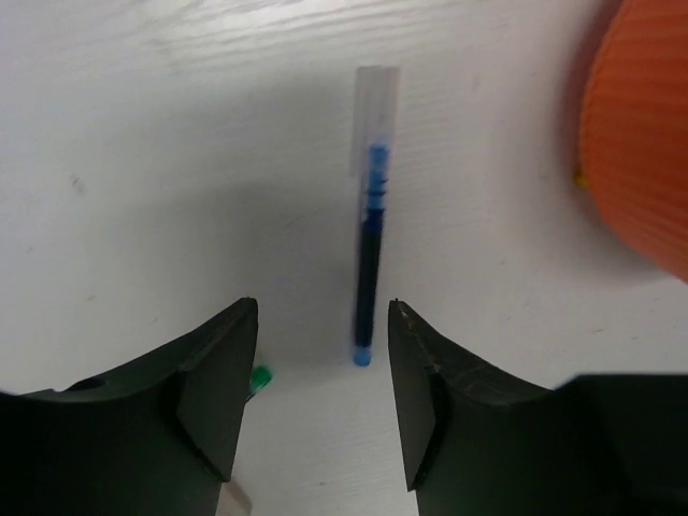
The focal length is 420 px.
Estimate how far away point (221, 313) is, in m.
0.129
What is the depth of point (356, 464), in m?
0.261
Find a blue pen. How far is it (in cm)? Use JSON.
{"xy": [376, 81], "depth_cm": 16.5}
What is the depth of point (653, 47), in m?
0.124
